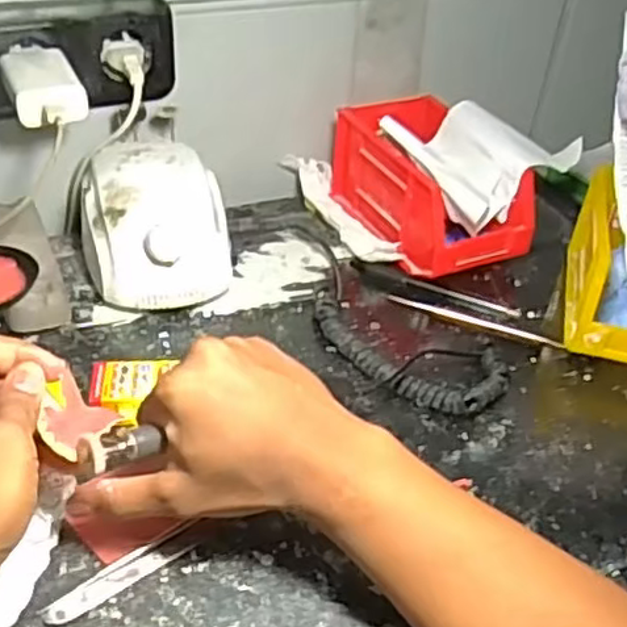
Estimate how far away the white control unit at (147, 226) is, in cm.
62.4
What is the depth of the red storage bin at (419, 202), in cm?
69.4
